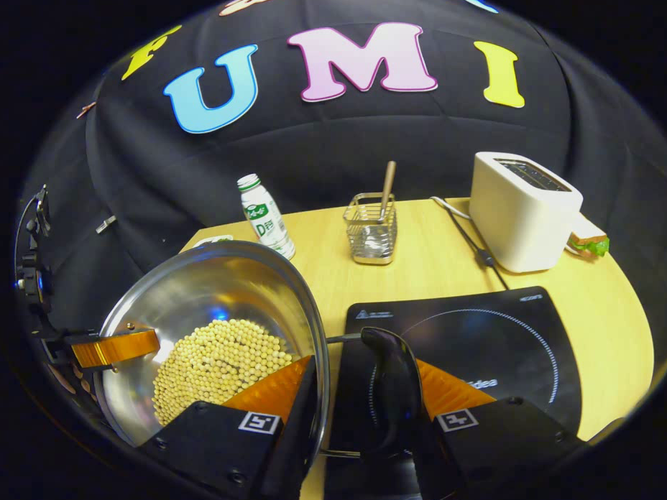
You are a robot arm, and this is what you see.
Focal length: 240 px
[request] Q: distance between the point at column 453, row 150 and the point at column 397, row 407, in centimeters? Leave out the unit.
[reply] 73.3
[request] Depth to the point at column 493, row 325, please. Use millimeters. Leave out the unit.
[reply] 192
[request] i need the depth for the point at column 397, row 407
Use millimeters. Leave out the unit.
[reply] 72
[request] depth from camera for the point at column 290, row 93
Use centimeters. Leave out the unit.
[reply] 48.6
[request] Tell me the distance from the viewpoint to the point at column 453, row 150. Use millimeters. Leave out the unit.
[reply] 568
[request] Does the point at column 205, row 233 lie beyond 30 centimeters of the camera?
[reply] Yes
